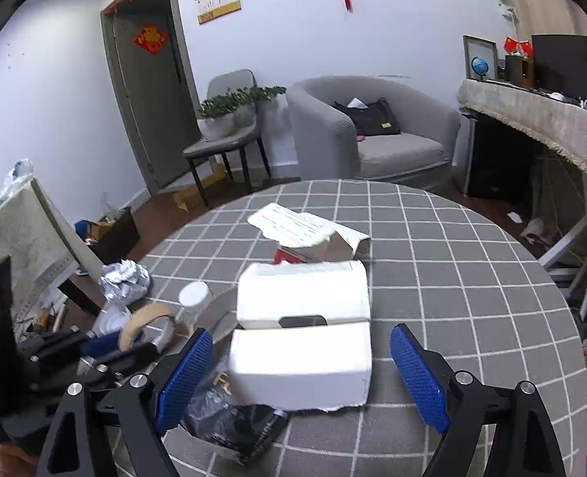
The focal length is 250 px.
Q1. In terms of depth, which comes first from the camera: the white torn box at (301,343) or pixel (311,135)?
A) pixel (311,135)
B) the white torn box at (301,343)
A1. B

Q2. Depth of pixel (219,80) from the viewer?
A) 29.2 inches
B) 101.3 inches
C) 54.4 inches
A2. C

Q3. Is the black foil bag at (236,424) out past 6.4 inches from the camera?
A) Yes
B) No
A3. B

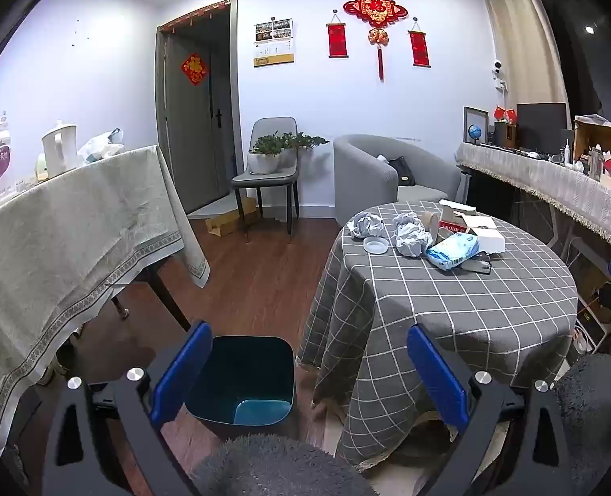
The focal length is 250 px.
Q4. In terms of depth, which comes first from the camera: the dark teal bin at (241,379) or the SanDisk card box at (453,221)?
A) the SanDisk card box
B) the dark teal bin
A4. A

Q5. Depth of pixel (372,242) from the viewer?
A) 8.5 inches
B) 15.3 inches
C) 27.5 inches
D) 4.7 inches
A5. B

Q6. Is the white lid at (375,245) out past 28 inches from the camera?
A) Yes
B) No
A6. B

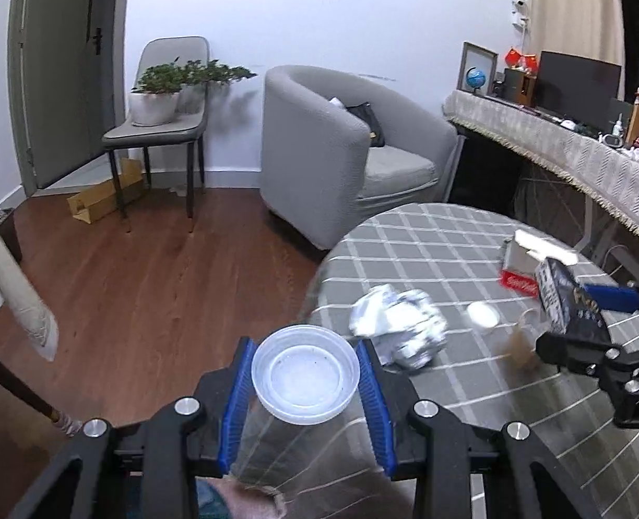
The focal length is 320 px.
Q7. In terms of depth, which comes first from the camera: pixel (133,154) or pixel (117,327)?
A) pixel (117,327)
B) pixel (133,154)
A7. A

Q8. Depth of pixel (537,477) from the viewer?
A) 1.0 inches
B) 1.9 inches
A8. B

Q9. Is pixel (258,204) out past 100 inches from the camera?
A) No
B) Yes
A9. A

